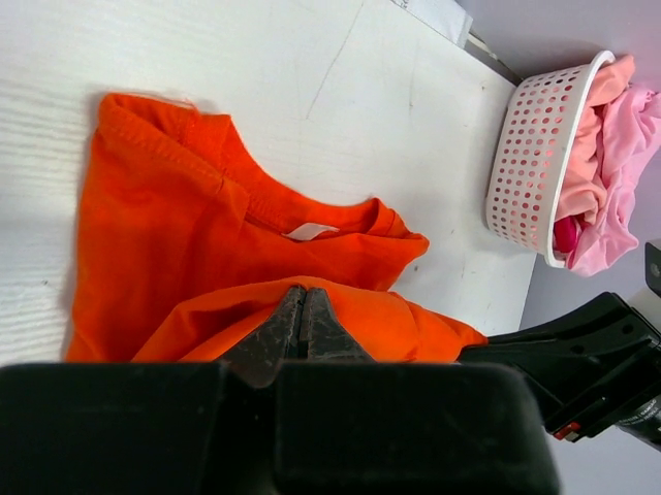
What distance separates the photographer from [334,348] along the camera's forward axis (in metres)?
0.09

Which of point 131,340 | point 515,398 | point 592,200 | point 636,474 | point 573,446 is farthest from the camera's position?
point 573,446

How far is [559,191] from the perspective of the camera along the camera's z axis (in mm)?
409

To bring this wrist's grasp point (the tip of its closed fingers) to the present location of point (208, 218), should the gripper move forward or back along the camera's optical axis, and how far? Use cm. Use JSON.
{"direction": "forward", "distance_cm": 7.4}

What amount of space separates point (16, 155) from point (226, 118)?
100 mm

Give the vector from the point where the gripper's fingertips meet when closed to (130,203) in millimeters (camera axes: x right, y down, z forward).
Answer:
(-89, -40, 49)

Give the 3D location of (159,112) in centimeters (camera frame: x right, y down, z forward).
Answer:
(-8.0, -6.8, 19.8)

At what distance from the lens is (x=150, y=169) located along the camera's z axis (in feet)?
0.65

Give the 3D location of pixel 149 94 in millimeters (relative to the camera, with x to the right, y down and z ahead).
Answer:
(-86, -78, 200)

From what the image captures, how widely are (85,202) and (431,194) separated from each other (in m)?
0.31

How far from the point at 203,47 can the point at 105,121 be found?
0.07 m

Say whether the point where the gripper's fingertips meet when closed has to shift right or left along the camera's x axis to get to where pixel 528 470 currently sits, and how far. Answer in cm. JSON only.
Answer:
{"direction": "right", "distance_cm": 2.0}

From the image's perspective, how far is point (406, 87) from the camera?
33.8cm

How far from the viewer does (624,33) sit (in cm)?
38.9

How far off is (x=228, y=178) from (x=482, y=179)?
35.2cm

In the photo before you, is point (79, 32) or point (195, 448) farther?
point (79, 32)

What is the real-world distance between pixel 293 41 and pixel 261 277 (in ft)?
0.49

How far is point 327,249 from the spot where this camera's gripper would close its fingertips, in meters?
0.15

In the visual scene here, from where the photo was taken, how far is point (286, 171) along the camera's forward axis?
271 millimetres

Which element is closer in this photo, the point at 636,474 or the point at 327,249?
the point at 327,249

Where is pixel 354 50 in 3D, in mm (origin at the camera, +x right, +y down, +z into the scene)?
(23, -144, 288)

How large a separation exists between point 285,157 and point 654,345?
269mm

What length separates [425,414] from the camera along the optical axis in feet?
0.10

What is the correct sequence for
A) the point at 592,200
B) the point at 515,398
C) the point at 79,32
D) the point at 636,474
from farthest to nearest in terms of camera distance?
1. the point at 636,474
2. the point at 592,200
3. the point at 79,32
4. the point at 515,398

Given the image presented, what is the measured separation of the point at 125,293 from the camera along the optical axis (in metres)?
0.20

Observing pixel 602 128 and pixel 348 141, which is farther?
pixel 602 128

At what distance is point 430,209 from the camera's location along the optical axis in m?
0.41
